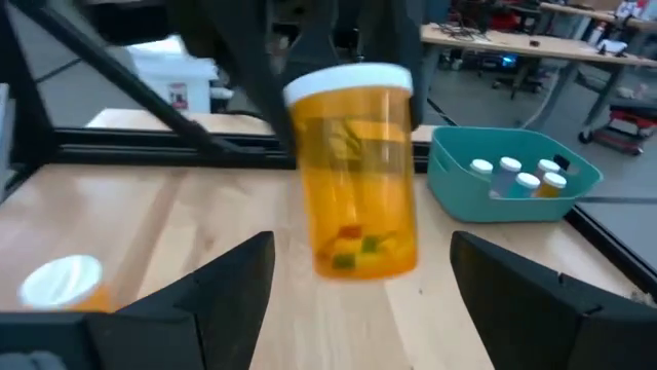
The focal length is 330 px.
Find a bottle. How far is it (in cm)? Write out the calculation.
Location: (552, 185)
Edges: (546, 197), (558, 173)
Size in pixels = sqrt((558 - 546)^2 + (197 - 173)^2) = 27 px
Actual size ≈ 3.5 cm
Distance = focal length * actual size / size in pixels = 330 * 3.5 / 27 = 42.8 cm
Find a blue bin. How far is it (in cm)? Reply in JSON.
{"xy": [462, 144], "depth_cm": 50.4}
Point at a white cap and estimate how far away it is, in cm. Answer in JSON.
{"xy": [63, 283], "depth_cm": 22.8}
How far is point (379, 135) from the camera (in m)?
0.110
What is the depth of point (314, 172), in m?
0.114
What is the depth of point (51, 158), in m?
0.444
